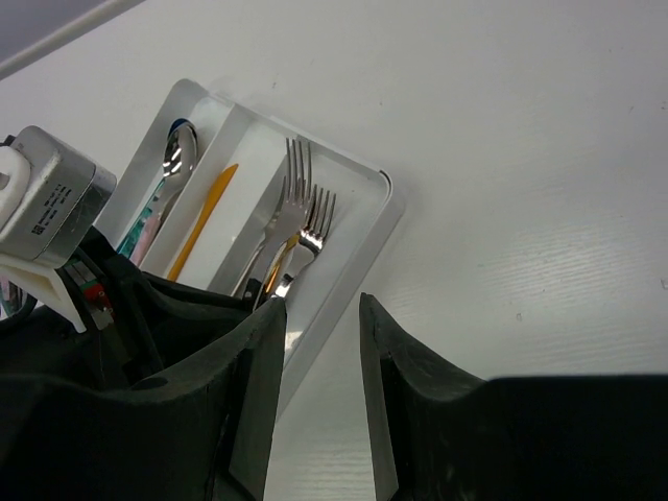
If you measured from the camera, would the spot at (x=412, y=377) or the spot at (x=300, y=112) be closer?
Answer:
The spot at (x=412, y=377)
How much distance separates the camera from the spot at (x=190, y=88) (cm)? Roughly is fine.
Answer:
42 centimeters
From the camera, how far is the spot at (x=507, y=397) (cm)? Roughly is fine.
Answer:
3 centimeters
what is distance of the spot at (x=77, y=116) to the camera
Answer in cm. Roughly is fine.
Answer:
52 centimeters
